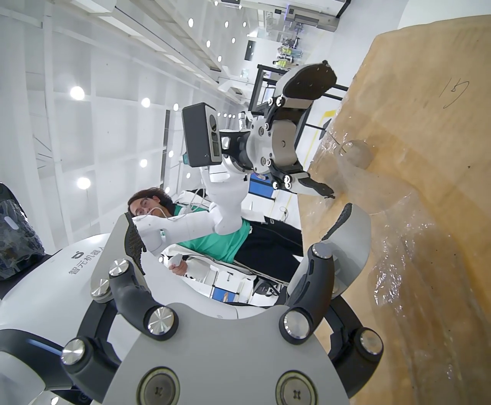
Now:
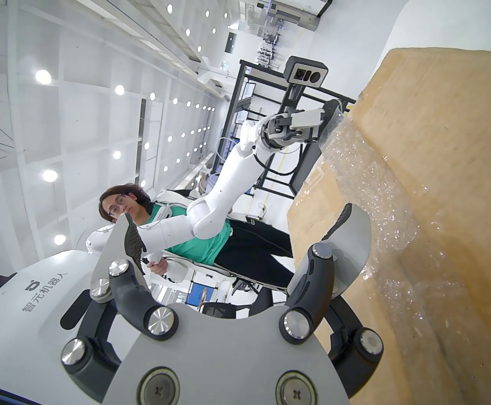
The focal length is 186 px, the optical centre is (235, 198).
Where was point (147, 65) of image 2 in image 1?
[170, 77]
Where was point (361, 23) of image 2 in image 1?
[378, 21]
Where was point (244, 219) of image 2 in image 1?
[262, 219]
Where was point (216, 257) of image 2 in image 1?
[235, 254]
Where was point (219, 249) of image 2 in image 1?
[238, 246]
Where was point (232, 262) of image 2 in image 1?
[251, 260]
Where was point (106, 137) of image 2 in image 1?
[134, 146]
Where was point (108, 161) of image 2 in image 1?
[135, 169]
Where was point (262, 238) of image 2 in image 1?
[282, 237]
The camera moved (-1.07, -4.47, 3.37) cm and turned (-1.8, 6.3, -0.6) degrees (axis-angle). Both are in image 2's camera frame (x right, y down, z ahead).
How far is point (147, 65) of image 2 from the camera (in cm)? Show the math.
In image 1: (170, 77)
Lens distortion: too large to triangulate
Depth ≈ 406.2 cm
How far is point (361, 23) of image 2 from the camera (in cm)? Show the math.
In image 1: (378, 21)
Lens distortion: too large to triangulate
Depth ≈ 183.8 cm
